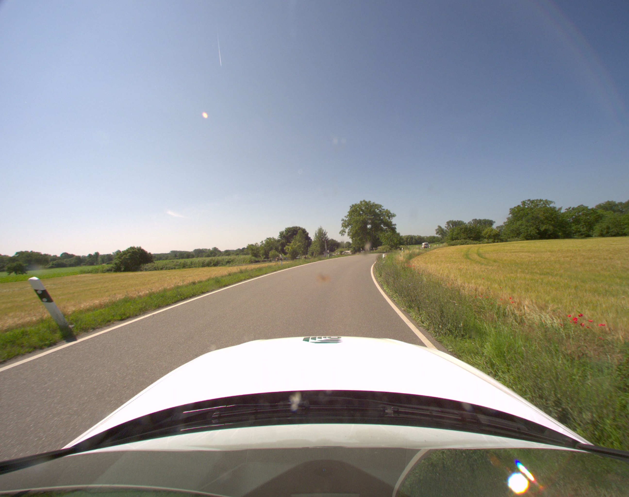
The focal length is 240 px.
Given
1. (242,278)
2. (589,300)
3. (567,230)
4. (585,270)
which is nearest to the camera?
(589,300)

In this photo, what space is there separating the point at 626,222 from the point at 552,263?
287 feet

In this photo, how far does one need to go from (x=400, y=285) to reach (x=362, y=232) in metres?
46.2

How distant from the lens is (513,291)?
27.6ft

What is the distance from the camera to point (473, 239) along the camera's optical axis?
242ft

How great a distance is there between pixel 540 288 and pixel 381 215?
1673 inches

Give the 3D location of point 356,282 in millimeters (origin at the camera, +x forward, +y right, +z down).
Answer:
(10171, 1637, 1522)

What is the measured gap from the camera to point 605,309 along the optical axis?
5.88 m

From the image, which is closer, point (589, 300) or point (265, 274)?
point (589, 300)

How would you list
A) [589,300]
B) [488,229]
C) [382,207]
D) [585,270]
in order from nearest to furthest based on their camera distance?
[589,300] < [585,270] < [382,207] < [488,229]

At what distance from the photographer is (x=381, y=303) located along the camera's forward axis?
6434mm

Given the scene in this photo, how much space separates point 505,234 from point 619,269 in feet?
270

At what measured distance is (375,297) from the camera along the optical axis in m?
7.08

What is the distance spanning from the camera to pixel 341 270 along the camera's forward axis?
51.0 feet

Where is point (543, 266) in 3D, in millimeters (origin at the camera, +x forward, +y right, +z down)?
(15830, 15124, 1289)

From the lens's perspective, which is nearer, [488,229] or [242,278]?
[242,278]

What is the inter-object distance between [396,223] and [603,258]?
35.5m

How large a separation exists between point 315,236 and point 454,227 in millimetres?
59672

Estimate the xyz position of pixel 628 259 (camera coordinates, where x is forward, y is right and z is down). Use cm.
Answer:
(1651, 2170, 87)

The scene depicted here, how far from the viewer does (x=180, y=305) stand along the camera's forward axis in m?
6.31

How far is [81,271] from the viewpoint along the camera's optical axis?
65.4 m

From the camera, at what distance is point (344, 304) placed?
20.7ft

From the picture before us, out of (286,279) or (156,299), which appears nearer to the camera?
(156,299)
